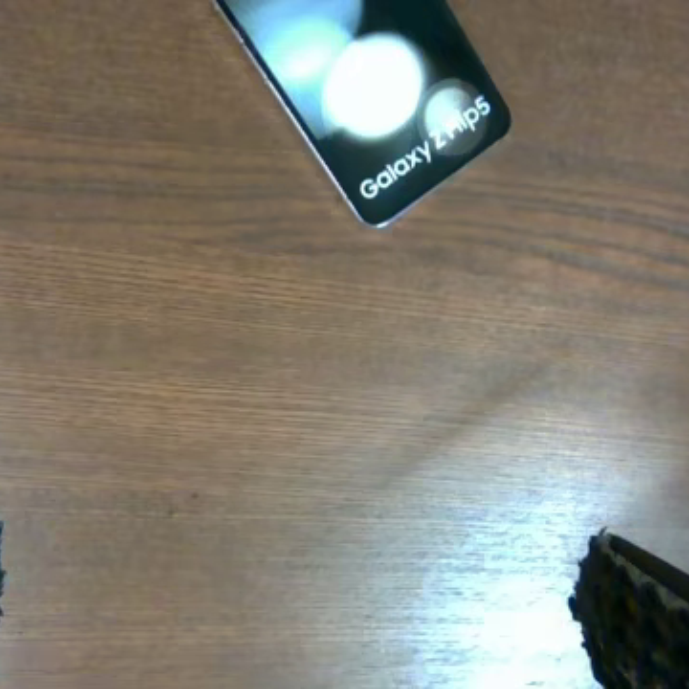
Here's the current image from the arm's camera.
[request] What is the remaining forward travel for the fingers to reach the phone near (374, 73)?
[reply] approx. 178 millimetres
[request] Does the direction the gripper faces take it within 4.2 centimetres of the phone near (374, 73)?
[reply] no
